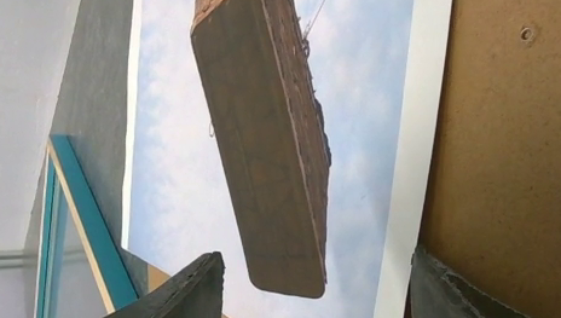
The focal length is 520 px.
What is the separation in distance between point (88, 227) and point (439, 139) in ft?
1.29

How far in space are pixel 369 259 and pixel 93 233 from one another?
1.158ft

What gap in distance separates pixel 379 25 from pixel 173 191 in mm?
187

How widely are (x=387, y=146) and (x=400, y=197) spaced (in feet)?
0.06

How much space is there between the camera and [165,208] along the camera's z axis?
0.33 metres

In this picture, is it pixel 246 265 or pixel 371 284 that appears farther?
pixel 246 265

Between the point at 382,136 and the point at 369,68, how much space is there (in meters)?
0.03

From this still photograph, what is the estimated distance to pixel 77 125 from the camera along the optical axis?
23.84 inches

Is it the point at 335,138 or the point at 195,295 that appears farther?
the point at 335,138

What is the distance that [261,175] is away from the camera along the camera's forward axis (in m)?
0.23

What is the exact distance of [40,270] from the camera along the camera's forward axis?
0.76 metres

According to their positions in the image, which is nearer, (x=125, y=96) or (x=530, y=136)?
(x=530, y=136)

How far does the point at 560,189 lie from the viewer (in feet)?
0.39

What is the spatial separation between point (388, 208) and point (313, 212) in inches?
1.63

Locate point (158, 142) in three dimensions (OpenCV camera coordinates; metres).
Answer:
(-0.076, -0.010, 0.342)

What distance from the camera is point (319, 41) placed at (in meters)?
0.20

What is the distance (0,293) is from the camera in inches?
41.27

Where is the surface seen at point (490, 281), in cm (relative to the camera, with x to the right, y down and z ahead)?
(5.6, 3.3, 13.4)

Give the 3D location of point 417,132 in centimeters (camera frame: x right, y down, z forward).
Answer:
(4.2, -0.8, 15.7)

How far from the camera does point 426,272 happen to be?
123 millimetres

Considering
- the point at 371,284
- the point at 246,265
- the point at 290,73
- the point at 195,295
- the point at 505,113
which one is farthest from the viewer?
the point at 246,265

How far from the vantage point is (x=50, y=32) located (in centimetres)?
66.8

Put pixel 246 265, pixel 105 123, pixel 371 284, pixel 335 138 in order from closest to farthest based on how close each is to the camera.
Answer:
pixel 371 284, pixel 335 138, pixel 246 265, pixel 105 123
